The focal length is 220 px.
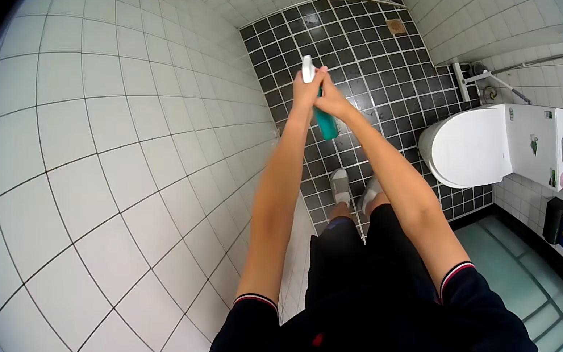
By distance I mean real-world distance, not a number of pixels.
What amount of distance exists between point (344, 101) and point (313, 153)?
35.13 inches

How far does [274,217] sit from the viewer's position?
14.53 inches

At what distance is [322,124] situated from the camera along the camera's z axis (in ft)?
1.88

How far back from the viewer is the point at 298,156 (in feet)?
1.40

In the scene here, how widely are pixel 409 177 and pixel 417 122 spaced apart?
1.07m

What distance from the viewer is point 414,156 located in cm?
120.2

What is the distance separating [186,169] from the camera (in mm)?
462

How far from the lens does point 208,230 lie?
471 mm

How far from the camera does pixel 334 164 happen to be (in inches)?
51.86

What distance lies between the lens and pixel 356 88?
1.16 metres

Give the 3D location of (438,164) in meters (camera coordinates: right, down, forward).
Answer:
(0.664, -0.065, 0.783)

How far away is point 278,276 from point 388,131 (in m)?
1.15

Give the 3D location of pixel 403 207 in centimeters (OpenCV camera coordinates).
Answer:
(19.3, 4.7, 31.4)

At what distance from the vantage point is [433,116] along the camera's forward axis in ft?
3.59

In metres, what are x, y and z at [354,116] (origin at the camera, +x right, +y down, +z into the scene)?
(0.141, -0.119, 0.412)

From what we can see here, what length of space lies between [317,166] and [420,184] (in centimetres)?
104.7

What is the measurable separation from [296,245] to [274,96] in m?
0.90

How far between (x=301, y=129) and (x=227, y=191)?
28.1cm
